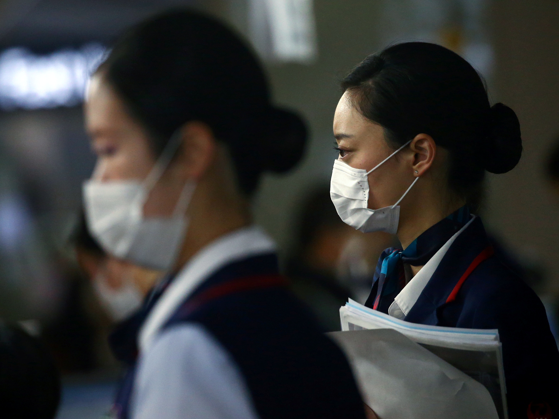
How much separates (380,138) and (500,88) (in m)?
3.26

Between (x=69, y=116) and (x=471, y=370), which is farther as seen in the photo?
(x=69, y=116)

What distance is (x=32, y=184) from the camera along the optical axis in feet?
43.7

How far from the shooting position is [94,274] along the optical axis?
215 inches

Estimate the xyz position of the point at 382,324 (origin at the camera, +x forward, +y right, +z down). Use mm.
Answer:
(1907, 138, 154)

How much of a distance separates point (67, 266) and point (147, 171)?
10275 millimetres

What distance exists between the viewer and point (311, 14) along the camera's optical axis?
406 inches

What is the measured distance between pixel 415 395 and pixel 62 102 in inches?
431

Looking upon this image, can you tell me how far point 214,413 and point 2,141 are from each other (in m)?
11.6

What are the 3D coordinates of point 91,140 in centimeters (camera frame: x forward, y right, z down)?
(185, -24, -9)

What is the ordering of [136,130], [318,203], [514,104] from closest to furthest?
[136,130] → [514,104] → [318,203]

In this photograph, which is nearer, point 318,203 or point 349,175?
point 349,175

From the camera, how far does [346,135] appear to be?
6.38 feet

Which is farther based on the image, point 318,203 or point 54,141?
point 54,141

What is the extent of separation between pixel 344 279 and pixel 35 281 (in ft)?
19.0

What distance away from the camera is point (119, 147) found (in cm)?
178

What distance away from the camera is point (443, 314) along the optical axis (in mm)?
1923

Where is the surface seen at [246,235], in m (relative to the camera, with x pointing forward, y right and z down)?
(1.73, -0.04, 0.03)

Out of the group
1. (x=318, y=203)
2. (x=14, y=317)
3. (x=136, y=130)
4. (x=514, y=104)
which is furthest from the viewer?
(x=14, y=317)

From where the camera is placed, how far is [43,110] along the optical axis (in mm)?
12601

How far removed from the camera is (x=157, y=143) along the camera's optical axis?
1753 mm

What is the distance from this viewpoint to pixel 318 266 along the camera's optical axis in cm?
656

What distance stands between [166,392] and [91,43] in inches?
454
